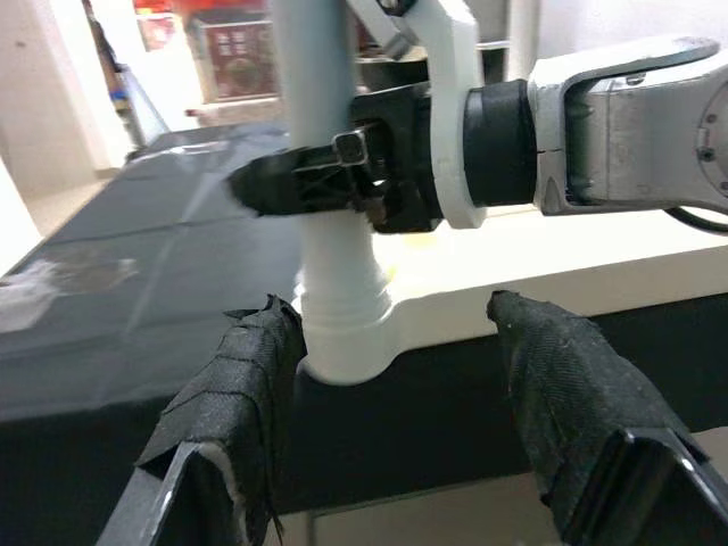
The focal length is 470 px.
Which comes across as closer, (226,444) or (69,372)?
(226,444)

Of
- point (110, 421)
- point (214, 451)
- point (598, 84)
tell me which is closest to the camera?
point (214, 451)

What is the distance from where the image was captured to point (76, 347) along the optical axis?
28.4 cm

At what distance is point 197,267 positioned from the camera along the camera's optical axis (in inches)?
14.58

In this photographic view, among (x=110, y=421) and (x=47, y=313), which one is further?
(x=47, y=313)

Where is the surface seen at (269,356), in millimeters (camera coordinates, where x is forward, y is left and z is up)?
(79, 17, -14)

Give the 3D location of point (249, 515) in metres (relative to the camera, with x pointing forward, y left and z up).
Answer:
(0.068, 0.017, -0.036)

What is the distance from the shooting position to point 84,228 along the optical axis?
48.5 cm

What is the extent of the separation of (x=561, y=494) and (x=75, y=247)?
19.02 inches

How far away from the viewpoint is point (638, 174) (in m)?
0.134

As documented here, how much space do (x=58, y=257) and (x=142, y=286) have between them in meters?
0.132

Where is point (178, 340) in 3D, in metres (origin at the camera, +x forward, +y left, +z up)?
(0.281, 0.116, -0.041)

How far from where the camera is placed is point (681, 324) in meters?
0.265

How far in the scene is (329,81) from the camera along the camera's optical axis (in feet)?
0.532

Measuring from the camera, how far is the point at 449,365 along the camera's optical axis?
0.774ft

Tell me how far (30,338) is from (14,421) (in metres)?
0.086

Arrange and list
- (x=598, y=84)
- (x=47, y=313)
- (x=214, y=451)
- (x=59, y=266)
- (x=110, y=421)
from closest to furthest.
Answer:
(x=214, y=451) → (x=598, y=84) → (x=110, y=421) → (x=47, y=313) → (x=59, y=266)

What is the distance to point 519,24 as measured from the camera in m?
0.941

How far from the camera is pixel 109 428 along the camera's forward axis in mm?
227

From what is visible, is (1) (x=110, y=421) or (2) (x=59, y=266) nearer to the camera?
(1) (x=110, y=421)

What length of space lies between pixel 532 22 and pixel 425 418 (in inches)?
38.35

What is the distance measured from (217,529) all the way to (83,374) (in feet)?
0.791

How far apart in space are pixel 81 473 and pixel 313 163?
7.99 inches
